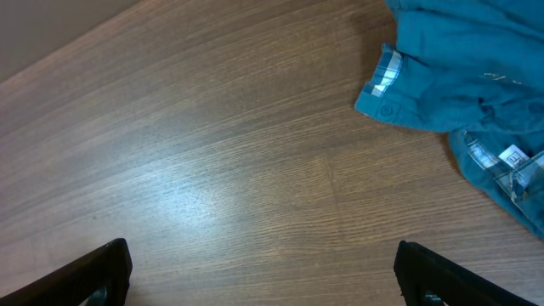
How far is the blue garment at [456, 84] beyond where the jaws currently end, along the gripper axis?
17.5 cm

Wrist camera view: which way, up or down, to aim the gripper at the blue garment at [456, 84]?
up

How far must I translate sideways so my jaws align with the blue garment at [456, 84]?
right by 16.5 cm

